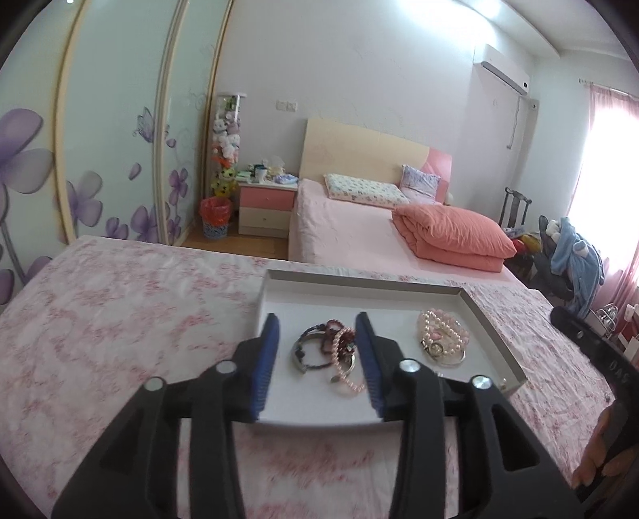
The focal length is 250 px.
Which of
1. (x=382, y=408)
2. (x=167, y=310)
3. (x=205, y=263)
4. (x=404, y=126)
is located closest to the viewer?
(x=382, y=408)

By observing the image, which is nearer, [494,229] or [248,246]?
[494,229]

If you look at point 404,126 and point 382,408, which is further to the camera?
point 404,126

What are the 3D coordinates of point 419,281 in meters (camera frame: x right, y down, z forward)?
(0.184, 0.040, 0.433)

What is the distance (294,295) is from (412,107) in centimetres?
233.6

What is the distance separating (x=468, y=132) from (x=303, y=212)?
2.053 metres

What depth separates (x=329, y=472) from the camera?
0.145 metres

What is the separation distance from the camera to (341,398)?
213 millimetres

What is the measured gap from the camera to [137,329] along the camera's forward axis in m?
0.223

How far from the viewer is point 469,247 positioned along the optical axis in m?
1.156

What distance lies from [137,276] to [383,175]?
2.187m

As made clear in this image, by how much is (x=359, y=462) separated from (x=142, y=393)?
186mm

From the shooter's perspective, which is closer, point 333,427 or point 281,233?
point 333,427

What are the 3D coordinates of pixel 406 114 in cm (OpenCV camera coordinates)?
(81.5, -135.6, 193.3)

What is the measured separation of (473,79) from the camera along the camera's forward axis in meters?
1.709

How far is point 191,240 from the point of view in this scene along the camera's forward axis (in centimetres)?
179.8

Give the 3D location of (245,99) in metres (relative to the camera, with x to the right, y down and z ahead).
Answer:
(-0.631, -1.381, 1.744)

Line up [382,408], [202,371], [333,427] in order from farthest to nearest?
[202,371], [333,427], [382,408]

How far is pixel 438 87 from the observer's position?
1788mm

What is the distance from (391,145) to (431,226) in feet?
4.046

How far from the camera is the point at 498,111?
6.212 ft

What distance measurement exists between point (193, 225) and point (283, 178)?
0.876 m

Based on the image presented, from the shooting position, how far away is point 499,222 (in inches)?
84.09
